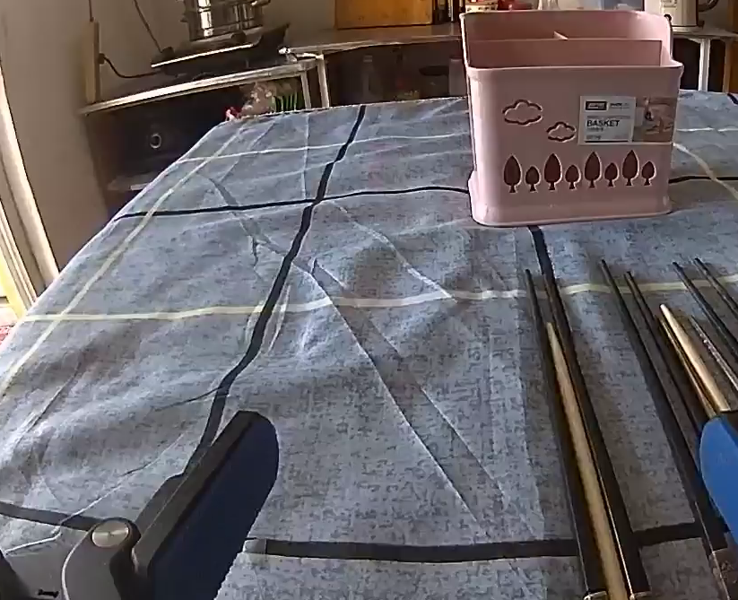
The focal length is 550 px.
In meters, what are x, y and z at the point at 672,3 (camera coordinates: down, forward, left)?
(-0.744, 1.071, -0.722)

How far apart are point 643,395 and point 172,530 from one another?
20.4cm

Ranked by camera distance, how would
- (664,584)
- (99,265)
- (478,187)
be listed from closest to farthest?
(664,584) → (478,187) → (99,265)

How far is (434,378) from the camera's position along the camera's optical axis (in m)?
0.251

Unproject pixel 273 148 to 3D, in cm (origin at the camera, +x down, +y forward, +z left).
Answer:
(-16.3, 58.8, 10.9)

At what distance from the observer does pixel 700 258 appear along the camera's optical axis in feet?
0.962

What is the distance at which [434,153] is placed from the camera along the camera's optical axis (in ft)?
1.623

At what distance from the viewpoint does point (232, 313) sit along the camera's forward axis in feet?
1.051

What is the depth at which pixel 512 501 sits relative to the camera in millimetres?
186

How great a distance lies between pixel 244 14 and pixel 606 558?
159.1 centimetres

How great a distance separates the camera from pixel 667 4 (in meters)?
1.079

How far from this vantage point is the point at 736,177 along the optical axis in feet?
1.250

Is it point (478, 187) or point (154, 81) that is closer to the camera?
point (478, 187)

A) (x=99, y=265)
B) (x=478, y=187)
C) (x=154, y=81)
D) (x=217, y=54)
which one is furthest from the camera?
(x=154, y=81)

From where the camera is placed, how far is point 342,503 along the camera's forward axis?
0.650 feet

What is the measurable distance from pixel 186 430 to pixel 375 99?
60.91 inches

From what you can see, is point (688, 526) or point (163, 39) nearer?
point (688, 526)

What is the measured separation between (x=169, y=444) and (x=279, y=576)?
0.299ft

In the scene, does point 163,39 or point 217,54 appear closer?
point 217,54

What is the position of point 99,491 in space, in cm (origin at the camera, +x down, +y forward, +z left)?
(8.5, 21.6, 12.5)

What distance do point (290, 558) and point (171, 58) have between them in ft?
4.820

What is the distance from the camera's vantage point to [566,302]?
28.1cm
